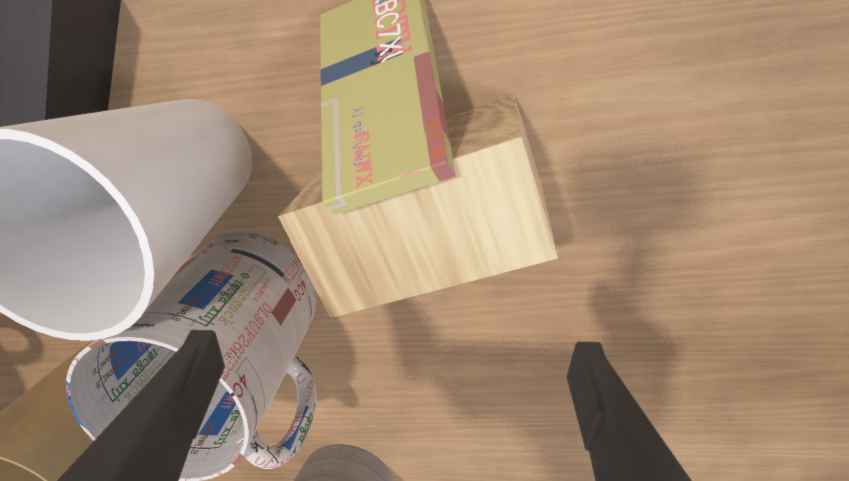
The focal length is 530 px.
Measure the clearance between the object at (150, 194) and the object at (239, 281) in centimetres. 0.6 centimetres
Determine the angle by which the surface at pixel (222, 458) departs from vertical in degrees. 0 degrees
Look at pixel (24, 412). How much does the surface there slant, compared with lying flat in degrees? 89 degrees
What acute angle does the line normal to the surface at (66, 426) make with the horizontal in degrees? 1 degree
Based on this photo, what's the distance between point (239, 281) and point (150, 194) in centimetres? 7.7 centimetres
